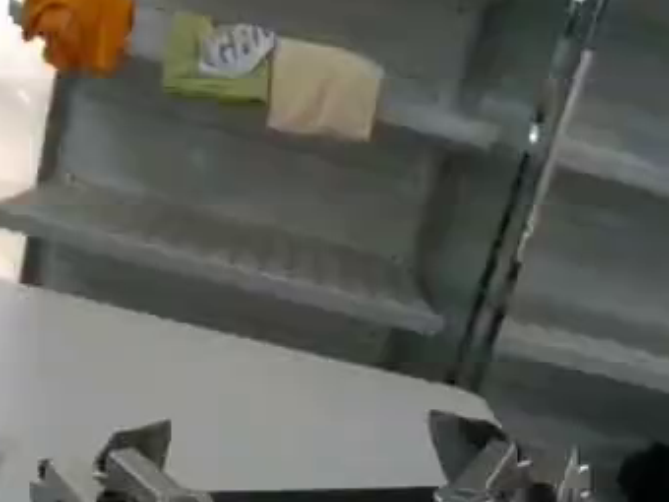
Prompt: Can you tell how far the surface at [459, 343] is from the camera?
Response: 1.17 m

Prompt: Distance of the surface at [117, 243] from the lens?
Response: 1.18 m

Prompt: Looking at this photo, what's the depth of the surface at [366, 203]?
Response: 1.59 m

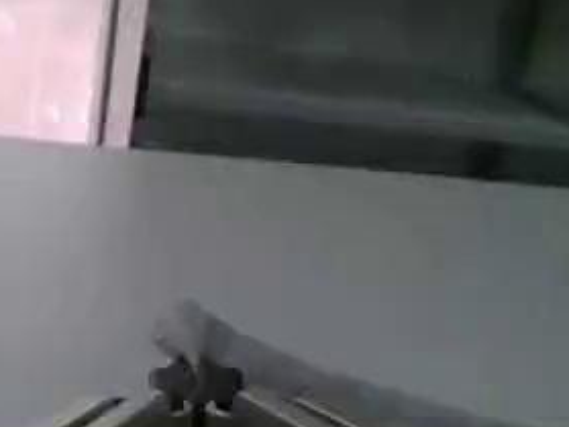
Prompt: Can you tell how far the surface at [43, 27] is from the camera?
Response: 1.57 m

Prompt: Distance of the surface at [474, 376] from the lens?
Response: 0.39 m

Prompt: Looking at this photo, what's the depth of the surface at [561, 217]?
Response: 0.68 m

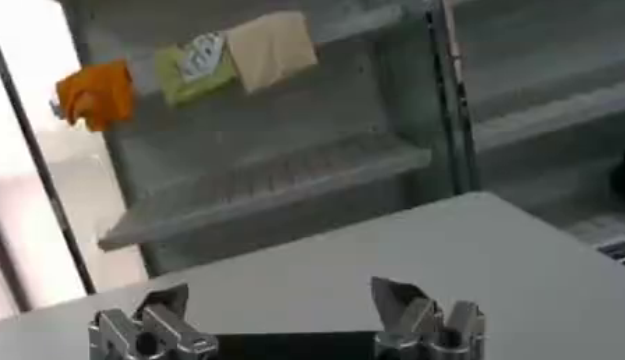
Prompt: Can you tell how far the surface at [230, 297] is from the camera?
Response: 0.55 m

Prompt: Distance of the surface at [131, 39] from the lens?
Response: 1.46 m

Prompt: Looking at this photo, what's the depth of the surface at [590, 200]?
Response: 1.53 m

